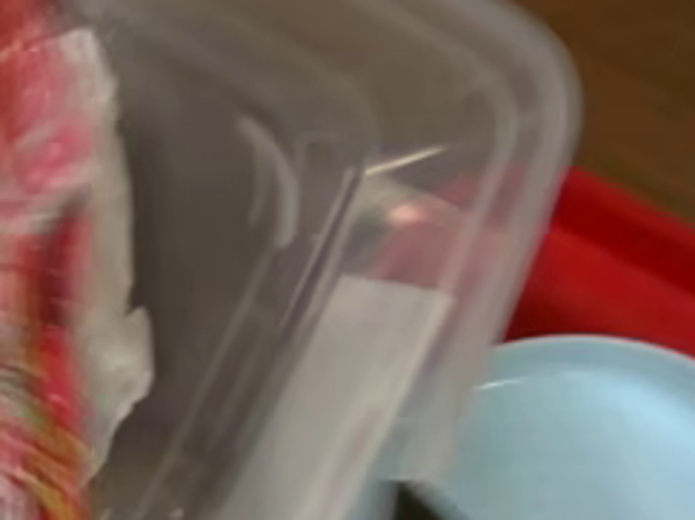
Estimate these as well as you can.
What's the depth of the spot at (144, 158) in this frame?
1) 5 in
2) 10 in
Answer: 2
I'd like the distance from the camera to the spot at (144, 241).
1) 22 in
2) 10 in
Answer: 2
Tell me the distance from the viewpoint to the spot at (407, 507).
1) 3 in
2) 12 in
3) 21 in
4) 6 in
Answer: 1
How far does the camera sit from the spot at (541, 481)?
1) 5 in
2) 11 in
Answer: 2
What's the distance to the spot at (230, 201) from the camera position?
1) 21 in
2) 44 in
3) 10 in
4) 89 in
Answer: 3
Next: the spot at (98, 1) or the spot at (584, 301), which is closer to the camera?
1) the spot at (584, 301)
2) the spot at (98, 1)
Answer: 2
